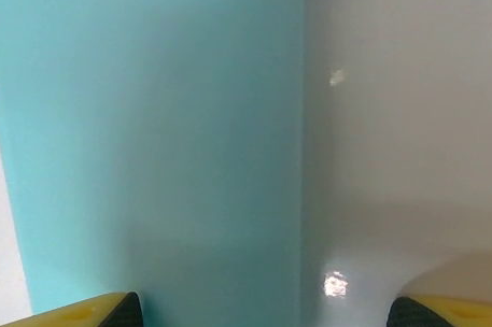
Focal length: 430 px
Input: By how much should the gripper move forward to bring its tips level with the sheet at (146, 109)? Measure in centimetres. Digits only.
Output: 1.3
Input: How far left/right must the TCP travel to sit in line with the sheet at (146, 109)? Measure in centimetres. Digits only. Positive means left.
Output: 2.6
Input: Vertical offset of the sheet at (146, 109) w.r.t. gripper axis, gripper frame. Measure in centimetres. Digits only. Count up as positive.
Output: 4.2
